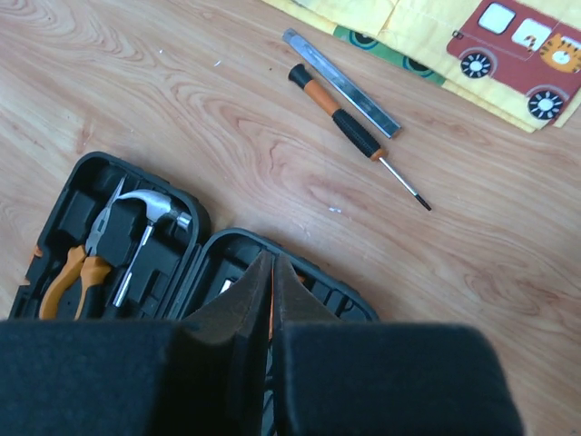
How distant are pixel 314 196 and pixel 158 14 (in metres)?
0.23

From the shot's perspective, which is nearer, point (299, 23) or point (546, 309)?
point (546, 309)

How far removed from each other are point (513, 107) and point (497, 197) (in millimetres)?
58

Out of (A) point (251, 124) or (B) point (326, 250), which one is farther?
(A) point (251, 124)

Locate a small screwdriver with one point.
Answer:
[356,133]

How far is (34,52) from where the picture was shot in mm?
383

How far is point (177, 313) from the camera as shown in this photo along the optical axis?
0.27 m

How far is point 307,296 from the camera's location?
9.7cm

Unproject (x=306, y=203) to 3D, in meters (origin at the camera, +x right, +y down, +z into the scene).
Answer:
(0.014, -0.009, 0.271)

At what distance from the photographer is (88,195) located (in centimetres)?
30.9

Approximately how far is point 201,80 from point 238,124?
58mm

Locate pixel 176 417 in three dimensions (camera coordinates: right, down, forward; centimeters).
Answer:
(-1.1, 2.0, 3.5)

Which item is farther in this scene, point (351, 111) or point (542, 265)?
point (351, 111)

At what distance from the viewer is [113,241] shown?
296mm

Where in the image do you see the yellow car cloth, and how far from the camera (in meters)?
[418,23], 0.245 meters

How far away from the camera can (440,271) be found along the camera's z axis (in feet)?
0.78

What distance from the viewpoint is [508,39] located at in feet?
0.75

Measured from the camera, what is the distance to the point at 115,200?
0.983 feet

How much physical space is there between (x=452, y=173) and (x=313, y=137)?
0.10m

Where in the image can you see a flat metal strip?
(340,82)
